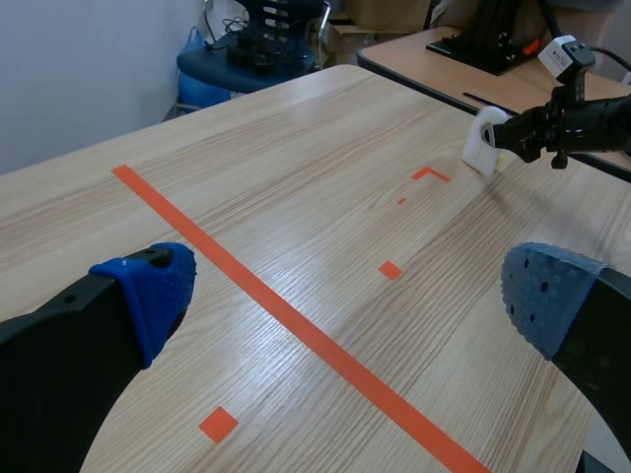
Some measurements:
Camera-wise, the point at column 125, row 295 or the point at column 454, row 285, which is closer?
point at column 125, row 295
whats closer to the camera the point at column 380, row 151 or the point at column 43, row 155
point at column 380, row 151
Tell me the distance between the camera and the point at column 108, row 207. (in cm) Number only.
41.6
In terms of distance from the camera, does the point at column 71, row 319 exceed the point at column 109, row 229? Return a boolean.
false
